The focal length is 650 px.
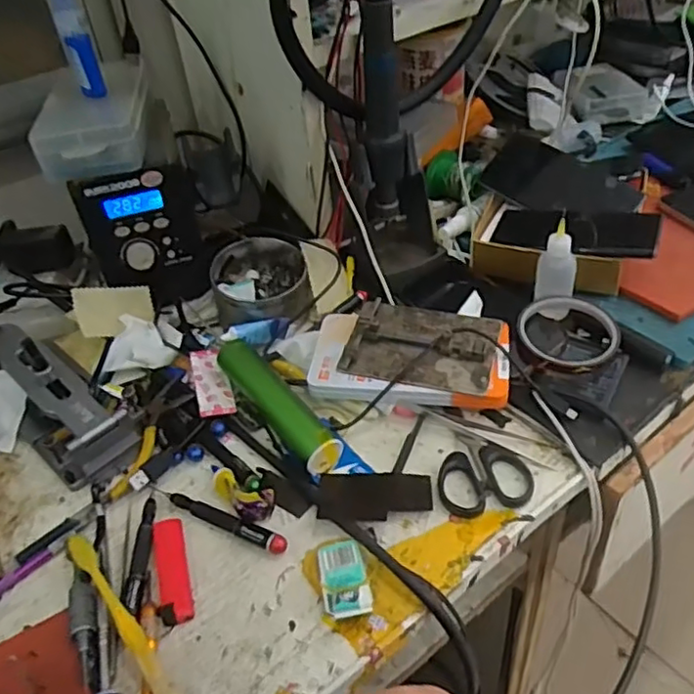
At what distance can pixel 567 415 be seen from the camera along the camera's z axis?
0.538 metres

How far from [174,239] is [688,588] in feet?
3.634

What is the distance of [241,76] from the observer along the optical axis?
2.255 feet

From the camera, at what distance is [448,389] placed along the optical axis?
544mm

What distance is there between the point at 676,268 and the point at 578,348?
16.9 centimetres

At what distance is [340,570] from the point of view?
45.4 cm

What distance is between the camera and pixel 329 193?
682 mm

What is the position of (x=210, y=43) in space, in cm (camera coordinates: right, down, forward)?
(-14.7, -32.8, 70.5)

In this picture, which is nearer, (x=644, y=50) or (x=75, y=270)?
(x=75, y=270)

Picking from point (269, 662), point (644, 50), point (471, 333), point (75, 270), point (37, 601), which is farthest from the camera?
point (644, 50)

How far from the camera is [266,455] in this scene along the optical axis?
55.0cm

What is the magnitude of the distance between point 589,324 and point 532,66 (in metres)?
0.641

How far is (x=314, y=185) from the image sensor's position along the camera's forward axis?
67.0 centimetres

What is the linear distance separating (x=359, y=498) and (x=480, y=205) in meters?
0.403

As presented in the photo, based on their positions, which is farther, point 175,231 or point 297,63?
point 175,231

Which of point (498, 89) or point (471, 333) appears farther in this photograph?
point (498, 89)

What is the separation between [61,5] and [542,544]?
0.663 m

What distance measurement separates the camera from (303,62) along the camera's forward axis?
0.579 meters

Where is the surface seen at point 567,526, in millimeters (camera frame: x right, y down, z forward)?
(214, 174, 635)

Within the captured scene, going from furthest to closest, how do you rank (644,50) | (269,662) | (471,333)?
(644,50) → (471,333) → (269,662)

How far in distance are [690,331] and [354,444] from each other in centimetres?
33.2

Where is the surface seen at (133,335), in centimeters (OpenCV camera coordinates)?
(-21.0, -1.1, 64.5)

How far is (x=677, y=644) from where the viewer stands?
1136 mm
